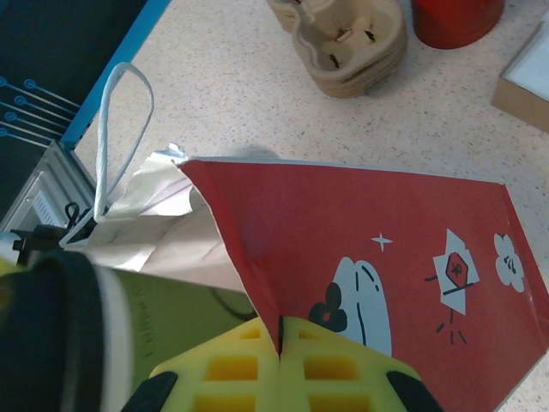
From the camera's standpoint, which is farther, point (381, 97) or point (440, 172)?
point (381, 97)

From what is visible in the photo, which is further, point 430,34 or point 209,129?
point 209,129

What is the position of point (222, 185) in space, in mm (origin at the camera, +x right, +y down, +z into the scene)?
(-15, -7, 98)

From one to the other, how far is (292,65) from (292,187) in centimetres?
39.9

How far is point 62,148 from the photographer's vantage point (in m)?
0.690

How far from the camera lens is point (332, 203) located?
127 mm

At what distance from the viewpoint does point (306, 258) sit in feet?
0.360

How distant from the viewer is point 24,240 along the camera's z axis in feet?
1.364

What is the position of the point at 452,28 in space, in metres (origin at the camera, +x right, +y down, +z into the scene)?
(0.183, -0.187, 0.344)

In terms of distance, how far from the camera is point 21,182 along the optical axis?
0.715 meters

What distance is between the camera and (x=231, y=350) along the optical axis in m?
0.072

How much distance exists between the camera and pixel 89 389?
8.5cm

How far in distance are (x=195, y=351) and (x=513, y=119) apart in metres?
0.388

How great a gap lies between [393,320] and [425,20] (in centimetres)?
34.5

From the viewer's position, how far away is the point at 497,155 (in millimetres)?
336

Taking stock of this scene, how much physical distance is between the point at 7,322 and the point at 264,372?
0.235 feet

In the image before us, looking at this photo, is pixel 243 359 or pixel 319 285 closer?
pixel 243 359

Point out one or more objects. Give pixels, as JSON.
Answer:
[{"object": "red wall", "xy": [385, 250]}]
